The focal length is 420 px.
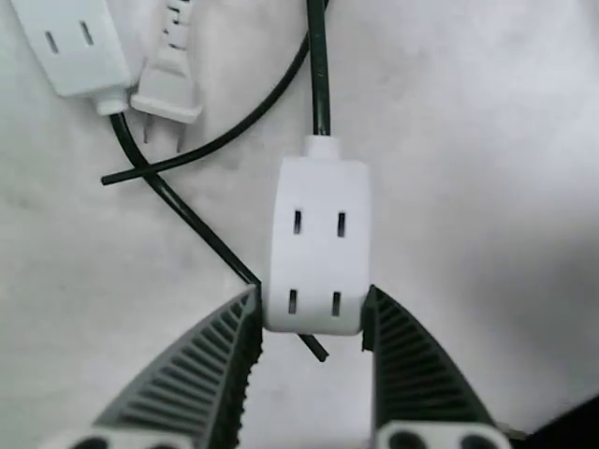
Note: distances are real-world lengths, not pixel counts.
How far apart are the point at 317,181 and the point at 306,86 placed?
5.9 cm

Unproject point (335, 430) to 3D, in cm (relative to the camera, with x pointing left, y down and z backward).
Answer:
(-1.8, 10.8, -22.3)

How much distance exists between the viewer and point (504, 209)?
0.18 metres

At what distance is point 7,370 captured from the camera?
0.21 meters

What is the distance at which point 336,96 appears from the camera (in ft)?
0.53

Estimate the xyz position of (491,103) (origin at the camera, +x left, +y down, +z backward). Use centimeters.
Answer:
(-7.2, -4.6, -16.1)

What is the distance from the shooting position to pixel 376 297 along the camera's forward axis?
118mm

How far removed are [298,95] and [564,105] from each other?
0.10m

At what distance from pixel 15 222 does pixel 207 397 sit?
0.473 feet

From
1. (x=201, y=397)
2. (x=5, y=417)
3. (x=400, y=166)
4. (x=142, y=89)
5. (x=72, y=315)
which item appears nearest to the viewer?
(x=201, y=397)

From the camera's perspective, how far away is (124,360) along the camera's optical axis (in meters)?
0.21

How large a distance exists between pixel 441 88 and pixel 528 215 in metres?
0.07

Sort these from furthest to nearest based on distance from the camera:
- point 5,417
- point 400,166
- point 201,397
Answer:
point 5,417 → point 400,166 → point 201,397

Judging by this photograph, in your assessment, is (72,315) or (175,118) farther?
(72,315)

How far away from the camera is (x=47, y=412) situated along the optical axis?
220 mm

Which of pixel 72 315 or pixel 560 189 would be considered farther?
pixel 72 315

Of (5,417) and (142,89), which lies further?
(5,417)

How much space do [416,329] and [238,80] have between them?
0.357ft

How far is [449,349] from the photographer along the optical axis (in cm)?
20.3

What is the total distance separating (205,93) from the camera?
0.16m

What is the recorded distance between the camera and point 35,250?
185mm

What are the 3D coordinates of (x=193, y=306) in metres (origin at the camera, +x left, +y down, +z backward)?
(0.050, 0.038, -0.195)

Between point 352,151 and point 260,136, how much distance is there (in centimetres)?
3.7
